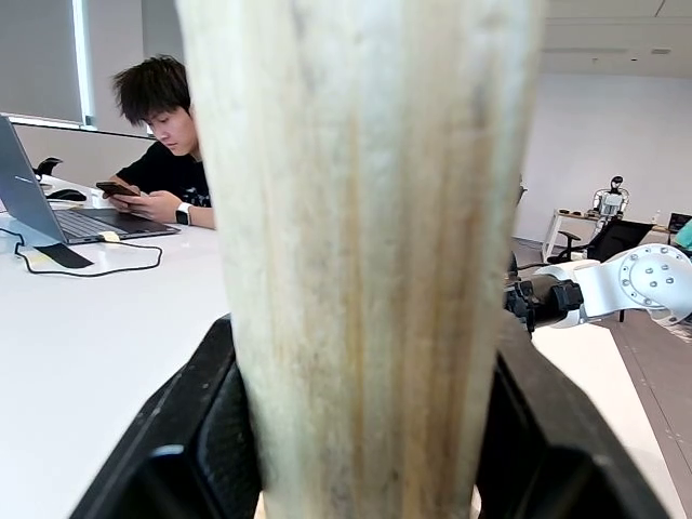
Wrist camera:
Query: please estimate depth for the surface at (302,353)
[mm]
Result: Roughly 55 millimeters
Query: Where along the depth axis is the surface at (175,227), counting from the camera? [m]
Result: Roughly 0.895 meters
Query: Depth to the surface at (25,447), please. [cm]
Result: Roughly 24.0 centimeters
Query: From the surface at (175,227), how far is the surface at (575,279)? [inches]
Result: Roughly 36.4 inches
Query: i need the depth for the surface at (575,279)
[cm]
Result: Roughly 29.7 centimeters
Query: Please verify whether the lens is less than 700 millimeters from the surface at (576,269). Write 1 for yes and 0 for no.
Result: 1
